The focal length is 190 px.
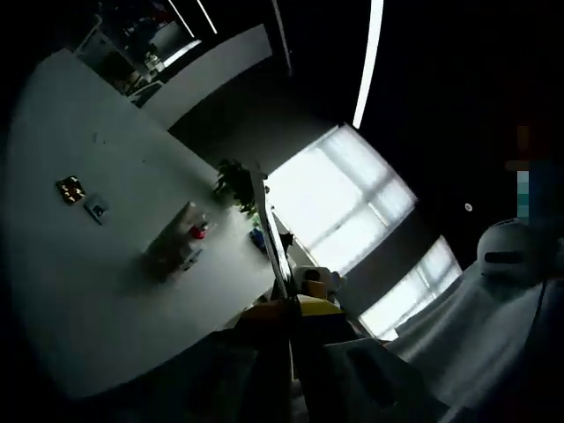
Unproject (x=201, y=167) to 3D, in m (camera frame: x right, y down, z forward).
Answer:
(-0.641, -0.332, 1.287)

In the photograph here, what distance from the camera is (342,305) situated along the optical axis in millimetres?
2254

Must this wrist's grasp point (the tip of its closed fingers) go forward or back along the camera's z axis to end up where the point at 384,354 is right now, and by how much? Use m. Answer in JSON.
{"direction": "back", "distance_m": 0.080}

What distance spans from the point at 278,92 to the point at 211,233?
3167 millimetres

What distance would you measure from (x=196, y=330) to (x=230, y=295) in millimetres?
223

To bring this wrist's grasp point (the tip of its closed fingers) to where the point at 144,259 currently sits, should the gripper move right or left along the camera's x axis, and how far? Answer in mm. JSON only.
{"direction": "left", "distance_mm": 300}

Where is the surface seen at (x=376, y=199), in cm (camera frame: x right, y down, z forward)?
(133.7, -17.8, 252.9)

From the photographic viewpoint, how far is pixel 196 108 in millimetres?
3022

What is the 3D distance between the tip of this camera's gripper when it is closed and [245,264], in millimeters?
743

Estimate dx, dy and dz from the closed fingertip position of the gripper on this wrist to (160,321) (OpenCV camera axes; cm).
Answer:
(-22.5, 14.8, 11.4)

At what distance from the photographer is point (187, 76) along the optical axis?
6.292 feet

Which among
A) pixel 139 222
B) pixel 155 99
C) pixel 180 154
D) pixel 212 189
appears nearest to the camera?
pixel 139 222

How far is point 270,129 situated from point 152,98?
200.0 cm

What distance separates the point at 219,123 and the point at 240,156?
33.58 inches

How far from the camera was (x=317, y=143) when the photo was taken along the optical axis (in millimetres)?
2812

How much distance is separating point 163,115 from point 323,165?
8.851 ft

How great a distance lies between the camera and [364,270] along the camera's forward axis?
7.628 ft

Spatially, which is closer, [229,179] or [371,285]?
[229,179]

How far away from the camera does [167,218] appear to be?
1.622 feet

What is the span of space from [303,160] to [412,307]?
2.921 m

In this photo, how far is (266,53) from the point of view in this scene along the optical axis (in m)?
2.365

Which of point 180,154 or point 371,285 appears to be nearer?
point 180,154

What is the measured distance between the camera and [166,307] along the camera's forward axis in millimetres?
277

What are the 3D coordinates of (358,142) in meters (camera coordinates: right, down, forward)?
(1.169, -1.123, 2.724)

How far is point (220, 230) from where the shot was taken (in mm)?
848

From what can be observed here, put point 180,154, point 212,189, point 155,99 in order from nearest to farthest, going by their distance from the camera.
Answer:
point 180,154 → point 212,189 → point 155,99
